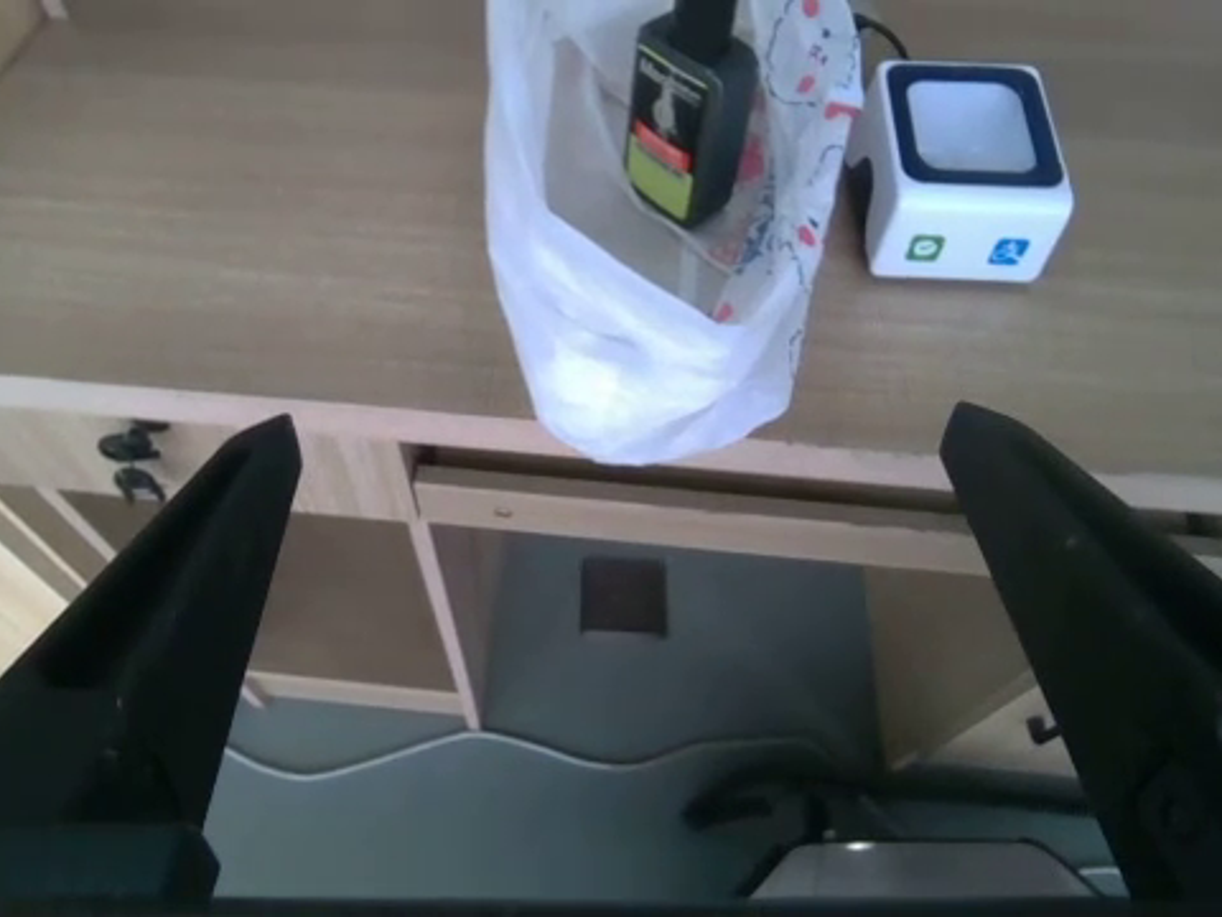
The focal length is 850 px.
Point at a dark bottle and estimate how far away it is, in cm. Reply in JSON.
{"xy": [696, 80], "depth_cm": 40.7}
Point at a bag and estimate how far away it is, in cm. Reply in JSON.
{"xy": [655, 309], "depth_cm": 30.9}
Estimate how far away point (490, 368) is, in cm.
42.2
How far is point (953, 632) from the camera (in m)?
0.826
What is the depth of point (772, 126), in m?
0.463
